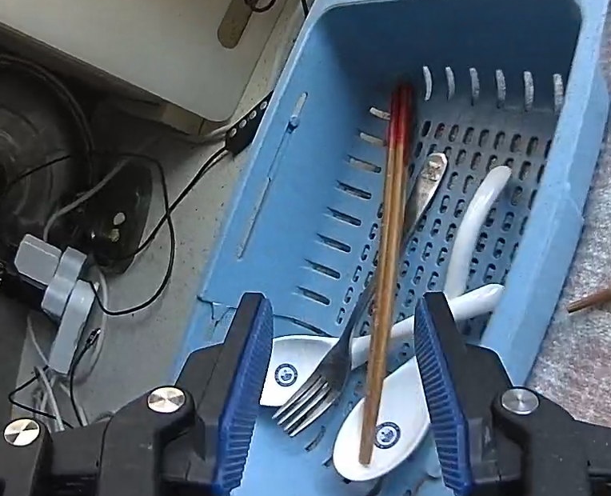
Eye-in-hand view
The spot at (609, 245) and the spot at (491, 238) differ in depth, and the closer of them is the spot at (609, 245).
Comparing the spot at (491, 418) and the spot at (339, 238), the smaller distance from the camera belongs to the spot at (491, 418).
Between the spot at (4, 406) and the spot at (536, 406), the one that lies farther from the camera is the spot at (4, 406).
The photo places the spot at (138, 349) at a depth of 47.6 centimetres.
